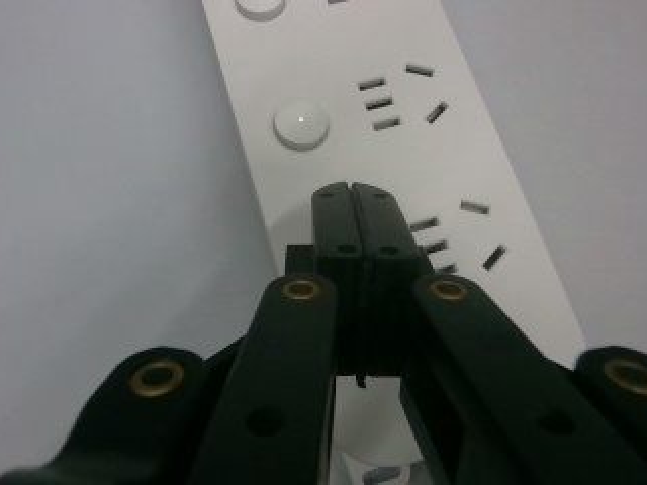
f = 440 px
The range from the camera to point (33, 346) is 0.131 m.
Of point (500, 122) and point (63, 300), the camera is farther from point (500, 122).
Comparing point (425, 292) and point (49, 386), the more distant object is point (49, 386).
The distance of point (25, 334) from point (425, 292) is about 0.123 m.
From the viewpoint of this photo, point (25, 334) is 0.132 m away.
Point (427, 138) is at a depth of 0.121 m.
